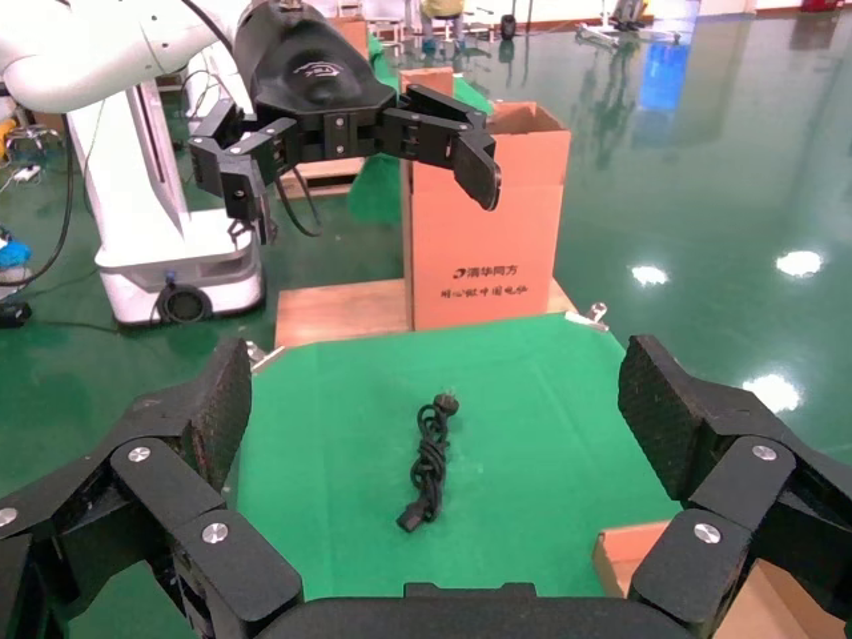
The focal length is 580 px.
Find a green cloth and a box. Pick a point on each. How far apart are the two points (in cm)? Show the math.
Green cloth: at (553, 479), depth: about 69.6 cm
Box: at (478, 252), depth: about 151.3 cm
Gap across the image: about 37.7 cm
Depth gap = 151.3 - 69.6 = 81.7 cm
Straight-line distance = sqrt(gap across the image^2 + depth gap^2) = sqrt(37.7^2 + 81.7^2) = 90.0 cm
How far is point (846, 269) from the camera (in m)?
2.20
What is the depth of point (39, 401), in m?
1.85
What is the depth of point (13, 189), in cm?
330.2
